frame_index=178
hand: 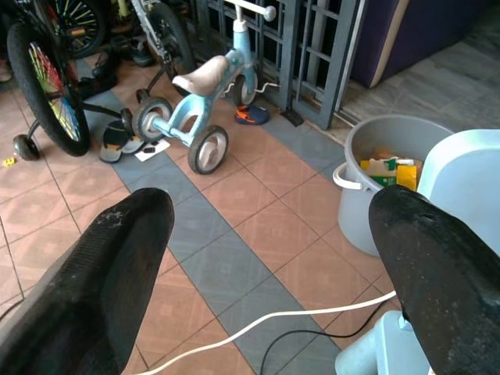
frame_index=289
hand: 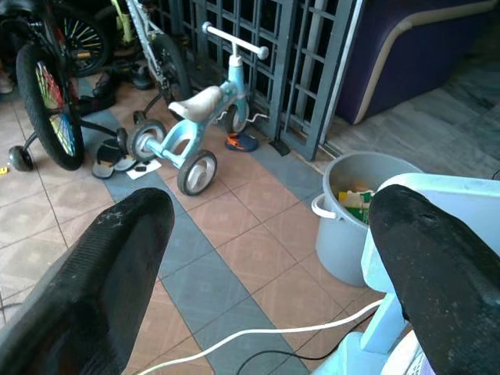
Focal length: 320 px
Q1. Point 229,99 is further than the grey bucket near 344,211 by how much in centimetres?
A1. 46.5 centimetres

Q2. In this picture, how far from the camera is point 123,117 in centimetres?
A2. 147.3 centimetres

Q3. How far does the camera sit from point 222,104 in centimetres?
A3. 124.5 centimetres

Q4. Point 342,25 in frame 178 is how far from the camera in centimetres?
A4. 98.8 centimetres

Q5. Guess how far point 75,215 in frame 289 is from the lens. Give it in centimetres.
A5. 109.1 centimetres

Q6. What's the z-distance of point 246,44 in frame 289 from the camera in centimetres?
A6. 113.2 centimetres

